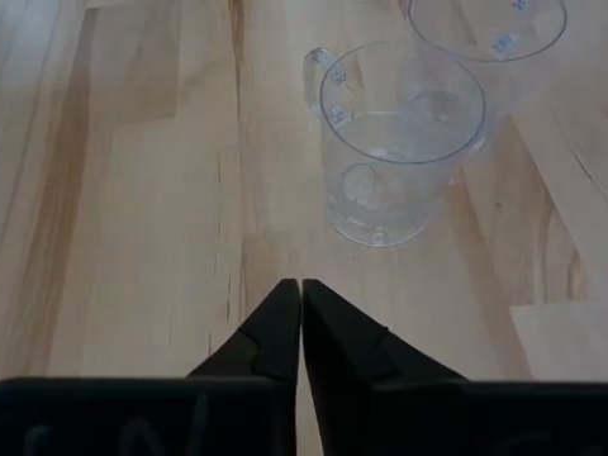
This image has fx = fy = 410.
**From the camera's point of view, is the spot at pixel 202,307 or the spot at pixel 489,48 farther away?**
I'd go with the spot at pixel 489,48.

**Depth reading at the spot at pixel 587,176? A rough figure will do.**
0.26 metres.

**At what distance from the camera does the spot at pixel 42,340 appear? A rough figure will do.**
The spot at pixel 42,340 sits about 0.22 metres away.

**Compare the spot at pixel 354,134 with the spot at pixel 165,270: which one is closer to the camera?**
The spot at pixel 165,270 is the nearer one.

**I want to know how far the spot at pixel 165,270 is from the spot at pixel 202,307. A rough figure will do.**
Around 0.03 metres.

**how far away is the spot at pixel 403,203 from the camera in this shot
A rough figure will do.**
It's 0.23 metres away.

